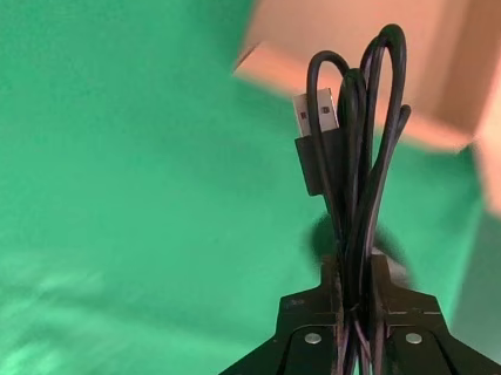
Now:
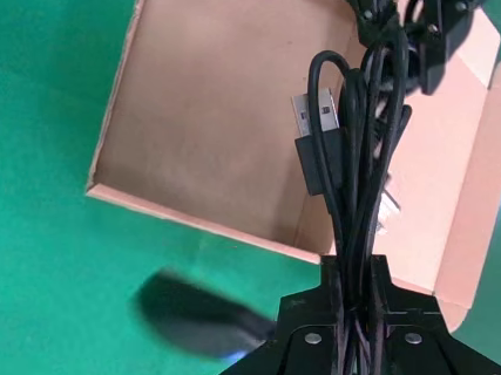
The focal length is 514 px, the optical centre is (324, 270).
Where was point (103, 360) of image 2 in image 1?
[254, 241]
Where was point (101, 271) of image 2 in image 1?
[254, 149]
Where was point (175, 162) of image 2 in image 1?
[328, 38]
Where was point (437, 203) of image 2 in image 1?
out of view
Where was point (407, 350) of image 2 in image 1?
on the gripper
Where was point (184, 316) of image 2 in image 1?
hidden
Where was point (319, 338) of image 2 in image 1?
on the gripper
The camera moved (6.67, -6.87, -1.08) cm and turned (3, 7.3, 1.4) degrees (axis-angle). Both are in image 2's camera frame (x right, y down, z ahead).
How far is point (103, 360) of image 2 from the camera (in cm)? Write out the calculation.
Match in image 1: (254, 241)
Lens distortion: small
With the camera's turn undone = (254, 241) rotated by (-3, -7.3, -1.4) degrees = (186, 270)
Shift in y = 270 - 360 = -90 px
Pixels from centre = 270 - 270 = 0 px
Depth = (focal length × move down - pixels from centre × move ahead) / shift = (514 × (-6.87) - 0 × (-1.08)) / (-90) = (-3531.18 - 0) / (-90) = -3531.18 / (-90) = 39.2 cm
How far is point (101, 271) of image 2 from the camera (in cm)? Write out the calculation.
Match in image 1: (254, 149)
Lens distortion: small
With the camera's turn undone = (254, 149) rotated by (-3, -7.3, -1.4) degrees = (184, 177)
Shift in y = 177 - 271 = -94 px
Pixels from centre = 177 - 270 = -93 px
Depth = (focal length × move down - pixels from centre × move ahead) / shift = (514 × (-6.87) - (-93) × (-1.08)) / (-94) = (-3531.18 - 100.44) / (-94) = -3631.62 / (-94) = 38.6 cm
